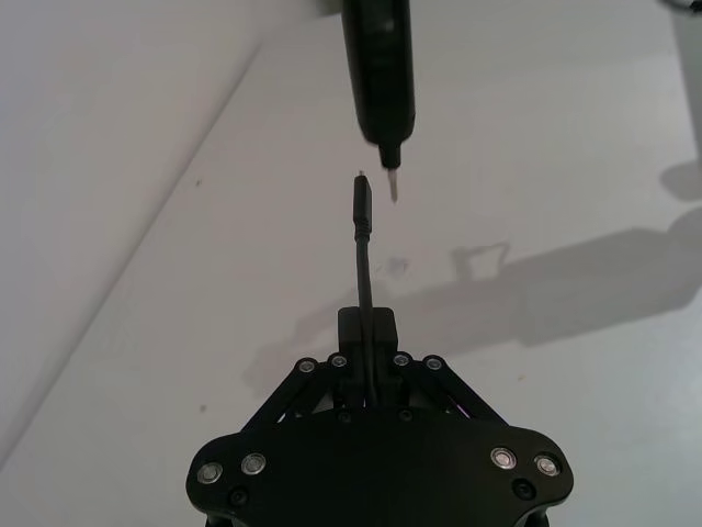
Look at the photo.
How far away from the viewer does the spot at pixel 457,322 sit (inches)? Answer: The camera is 12 inches from the spot at pixel 457,322.
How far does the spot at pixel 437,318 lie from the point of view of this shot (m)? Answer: The depth is 0.32 metres.
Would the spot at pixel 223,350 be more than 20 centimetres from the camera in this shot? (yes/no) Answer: Yes
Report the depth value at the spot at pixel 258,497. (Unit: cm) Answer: 9 centimetres from the camera.
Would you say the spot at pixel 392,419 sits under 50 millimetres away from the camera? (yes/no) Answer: No
